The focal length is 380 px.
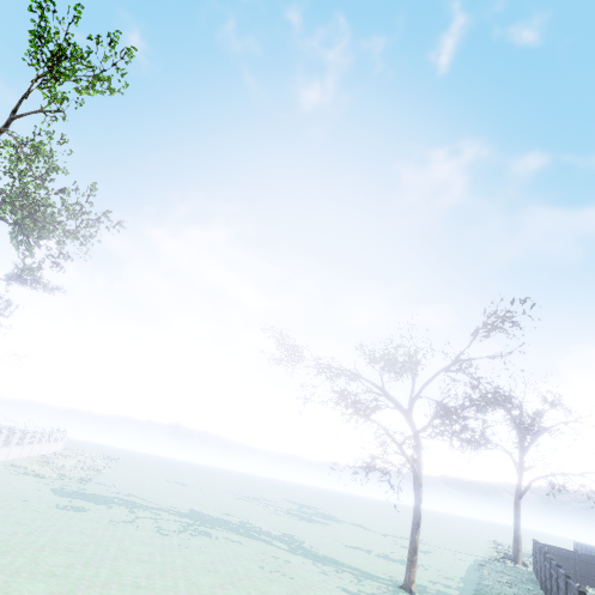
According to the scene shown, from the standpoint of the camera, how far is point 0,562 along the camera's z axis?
34.4 feet

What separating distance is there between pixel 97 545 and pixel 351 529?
26.7 meters

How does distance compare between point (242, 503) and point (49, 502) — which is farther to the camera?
point (242, 503)

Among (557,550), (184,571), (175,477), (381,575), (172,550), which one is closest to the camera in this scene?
(184,571)

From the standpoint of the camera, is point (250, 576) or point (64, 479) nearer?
point (250, 576)

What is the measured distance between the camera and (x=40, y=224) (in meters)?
32.2

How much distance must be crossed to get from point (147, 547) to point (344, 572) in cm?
993

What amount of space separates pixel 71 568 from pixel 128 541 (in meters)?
4.33

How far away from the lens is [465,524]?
71010 millimetres

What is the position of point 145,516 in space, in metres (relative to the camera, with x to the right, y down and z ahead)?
(-8.67, 12.49, 20.41)

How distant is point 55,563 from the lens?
447 inches

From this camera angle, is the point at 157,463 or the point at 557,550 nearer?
the point at 557,550

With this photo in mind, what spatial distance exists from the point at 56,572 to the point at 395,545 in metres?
28.2

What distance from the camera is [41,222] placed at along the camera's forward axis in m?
32.2

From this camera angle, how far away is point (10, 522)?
14.2 metres

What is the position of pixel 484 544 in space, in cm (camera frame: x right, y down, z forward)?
(2146, 2889, 4475)

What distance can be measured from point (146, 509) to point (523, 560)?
32613mm

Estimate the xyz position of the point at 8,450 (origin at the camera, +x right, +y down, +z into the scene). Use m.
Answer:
(-24.03, 12.83, 29.36)

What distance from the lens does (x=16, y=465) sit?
2738 centimetres

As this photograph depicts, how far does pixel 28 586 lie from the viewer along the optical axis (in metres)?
9.45

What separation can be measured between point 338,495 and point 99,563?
75177mm

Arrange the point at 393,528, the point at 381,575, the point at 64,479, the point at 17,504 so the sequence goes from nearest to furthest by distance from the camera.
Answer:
the point at 17,504 → the point at 381,575 → the point at 64,479 → the point at 393,528

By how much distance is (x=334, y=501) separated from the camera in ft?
202
